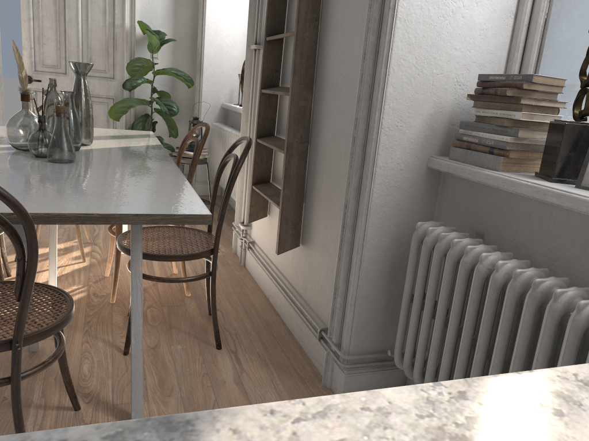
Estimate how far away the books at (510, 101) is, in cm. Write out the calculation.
Edge pixels: (467, 96), (565, 105)
Real size ~ 30.9 cm
Apparent size = sqrt((565 - 467)**2 + (105 - 96)**2) = 98 px
Focal length ~ 510 px
Distance from the camera = focal length * real size / apparent size = 510 * 30.9 / 98 = 160.8 cm
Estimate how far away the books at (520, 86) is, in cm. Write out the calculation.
Edge pixels: (477, 82), (563, 88)
Real size ~ 26.6 cm
Apparent size = sqrt((563 - 477)**2 + (88 - 82)**2) = 86 px
Distance from the camera = focal length * real size / apparent size = 510 * 26.6 / 86 = 157.7 cm
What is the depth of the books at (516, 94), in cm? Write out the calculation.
Edge pixels: (474, 89), (557, 96)
Real size ~ 25.9 cm
Apparent size = sqrt((557 - 474)**2 + (96 - 89)**2) = 83 px
Distance from the camera = focal length * real size / apparent size = 510 * 25.9 / 83 = 159.1 cm
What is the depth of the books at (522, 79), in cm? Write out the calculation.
Edge pixels: (478, 75), (565, 81)
Real size ~ 27.1 cm
Apparent size = sqrt((565 - 478)**2 + (81 - 75)**2) = 87 px
Distance from the camera = focal length * real size / apparent size = 510 * 27.1 / 87 = 158.9 cm
